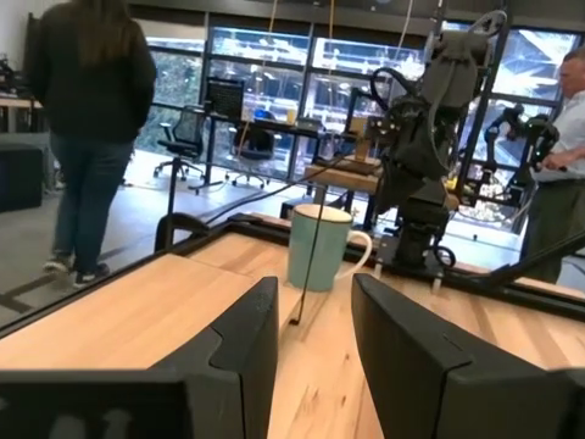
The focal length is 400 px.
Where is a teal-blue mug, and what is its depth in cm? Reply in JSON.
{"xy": [336, 233], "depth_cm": 57.9}
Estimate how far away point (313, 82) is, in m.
4.39
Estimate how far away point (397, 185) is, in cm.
56.6
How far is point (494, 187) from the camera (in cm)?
287.4
